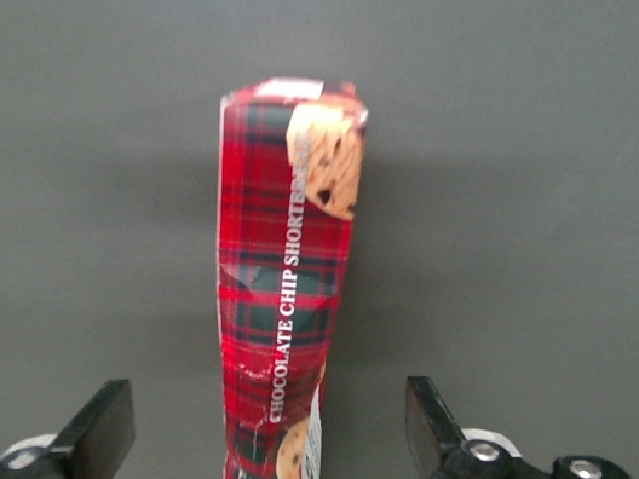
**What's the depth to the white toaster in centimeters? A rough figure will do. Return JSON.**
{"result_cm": null}

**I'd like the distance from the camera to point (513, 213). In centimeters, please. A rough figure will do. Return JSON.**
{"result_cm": 25}

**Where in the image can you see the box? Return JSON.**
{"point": [282, 283]}

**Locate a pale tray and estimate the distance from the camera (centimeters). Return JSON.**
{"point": null, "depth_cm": null}

